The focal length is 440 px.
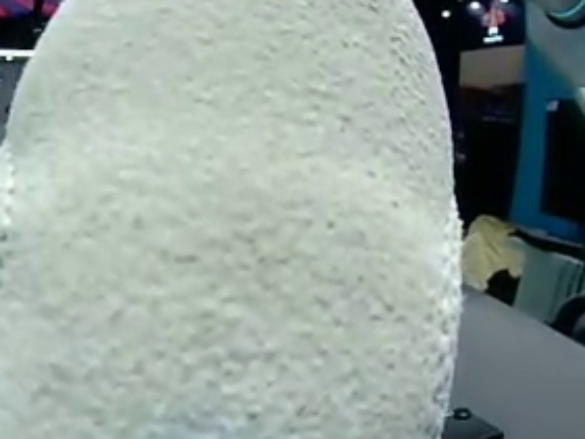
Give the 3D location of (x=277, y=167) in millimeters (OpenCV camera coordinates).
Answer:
(-2, -6, 53)

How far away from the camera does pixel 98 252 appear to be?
0.152 feet

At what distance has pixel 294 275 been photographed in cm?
5.0

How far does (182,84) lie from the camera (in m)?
0.05

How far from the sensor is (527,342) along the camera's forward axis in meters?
0.29

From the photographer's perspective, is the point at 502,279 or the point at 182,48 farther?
the point at 502,279

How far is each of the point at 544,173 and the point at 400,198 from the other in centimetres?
148.5

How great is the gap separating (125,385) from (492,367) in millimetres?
253

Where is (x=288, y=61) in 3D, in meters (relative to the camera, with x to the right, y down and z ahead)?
(0.000, -0.021, 0.056)

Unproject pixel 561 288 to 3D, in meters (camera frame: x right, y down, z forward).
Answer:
(0.731, 0.168, 1.011)

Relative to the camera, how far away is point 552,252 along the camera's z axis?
106.2 cm

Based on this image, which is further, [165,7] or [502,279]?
[502,279]

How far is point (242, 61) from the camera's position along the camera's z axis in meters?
0.06

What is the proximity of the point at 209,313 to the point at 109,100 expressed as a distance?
30mm

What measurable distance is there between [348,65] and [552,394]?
0.24 m

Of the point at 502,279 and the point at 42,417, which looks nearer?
the point at 42,417

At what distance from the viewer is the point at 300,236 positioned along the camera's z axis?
0.169 ft

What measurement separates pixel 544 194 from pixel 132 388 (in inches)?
60.15

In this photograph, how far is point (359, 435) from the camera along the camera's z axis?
4.8 cm

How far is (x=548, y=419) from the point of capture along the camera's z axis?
0.596ft
